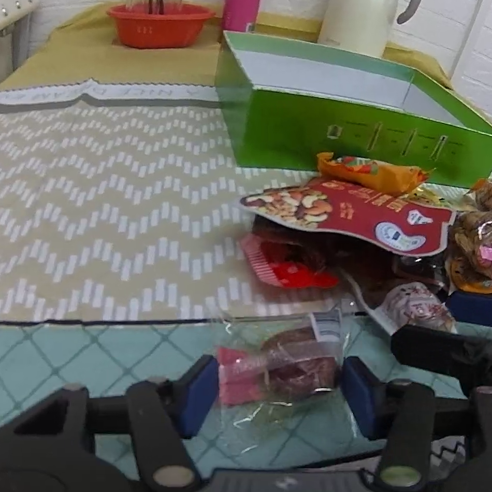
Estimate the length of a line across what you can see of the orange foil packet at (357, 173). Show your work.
Physical size ≈ 8.3 cm
Edges: (317, 167), (421, 184)
Size in the image = √((421 − 317)² + (184 − 167)²) = 105 px
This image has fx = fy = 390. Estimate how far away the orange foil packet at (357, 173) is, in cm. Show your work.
Distance = focal length × physical size ÷ size in the image = 390 × 8.3 ÷ 105 = 30.8 cm
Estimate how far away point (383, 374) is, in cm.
19.9
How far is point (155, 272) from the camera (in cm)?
21.3
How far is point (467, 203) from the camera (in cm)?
34.9
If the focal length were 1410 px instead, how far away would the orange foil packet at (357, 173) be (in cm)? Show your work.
Distance = focal length × physical size ÷ size in the image = 1410 × 8.3 ÷ 105 = 111.5 cm
